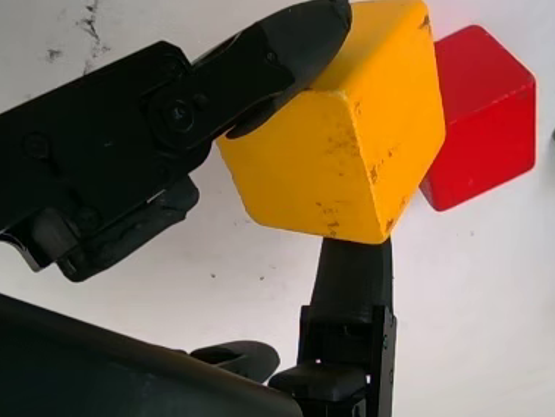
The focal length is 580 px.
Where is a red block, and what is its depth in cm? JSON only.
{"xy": [488, 90], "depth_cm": 21.6}
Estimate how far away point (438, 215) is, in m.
0.33
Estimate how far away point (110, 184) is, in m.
0.09
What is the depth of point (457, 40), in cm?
23.7
